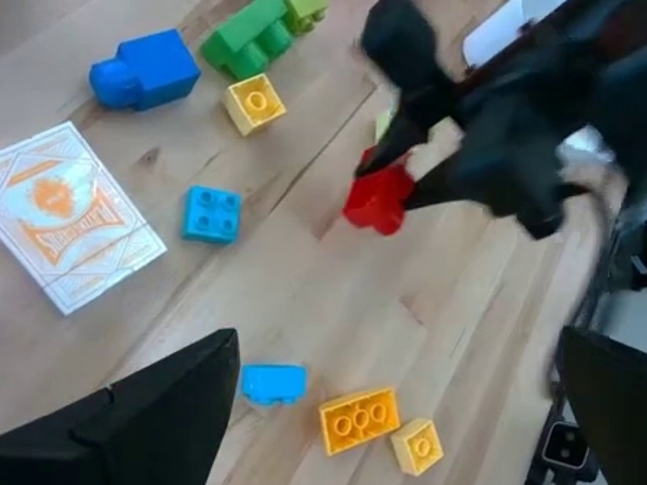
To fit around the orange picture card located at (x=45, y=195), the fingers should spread 89 mm.
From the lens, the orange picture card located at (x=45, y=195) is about 253 mm away.
